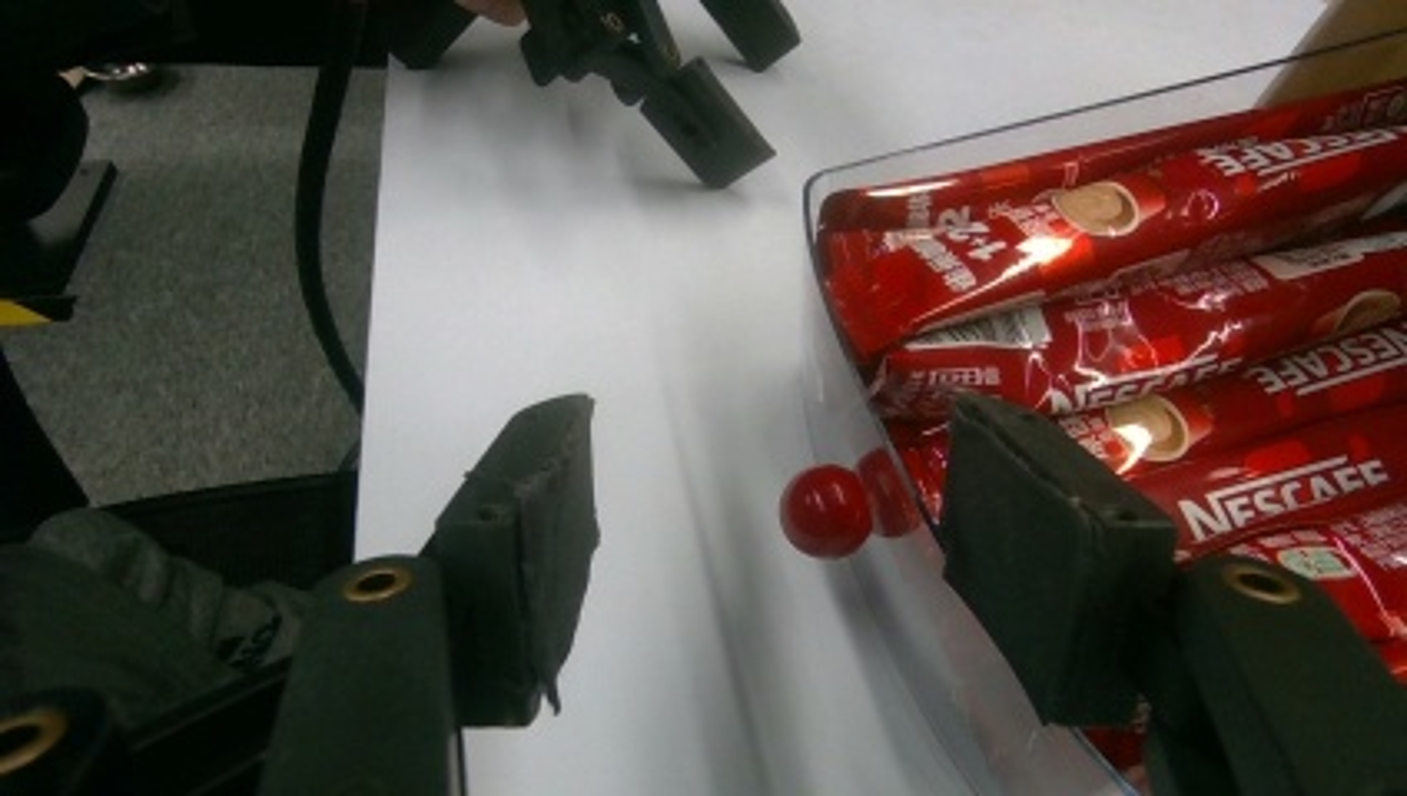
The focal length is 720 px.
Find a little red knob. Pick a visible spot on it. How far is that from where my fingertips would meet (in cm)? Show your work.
Where the fingertips would meet: at (759, 440), depth ≈ 11.2 cm
Little red knob: at (827, 522), depth ≈ 12.2 cm
Ahead = object depth - fingertip depth = 12.2 - 11.2 = 1.0 cm
Right of the fingertips ≈ 1.2 cm
Down from the fingertips ≈ 1.5 cm
Total distance = √(ahead² + right² + down²) = √(1.0² + 1.2² + 1.5²) = 2.2 cm
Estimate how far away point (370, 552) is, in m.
0.153
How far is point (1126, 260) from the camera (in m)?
0.140
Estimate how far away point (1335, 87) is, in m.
0.158
